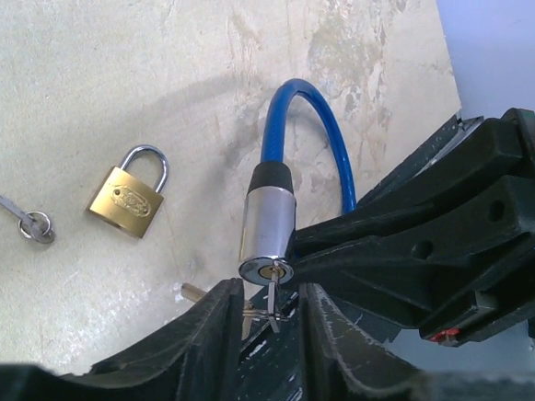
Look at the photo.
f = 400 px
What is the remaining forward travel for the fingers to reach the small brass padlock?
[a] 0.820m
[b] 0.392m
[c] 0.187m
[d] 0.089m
[d]
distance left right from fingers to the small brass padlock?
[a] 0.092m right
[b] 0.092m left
[b]
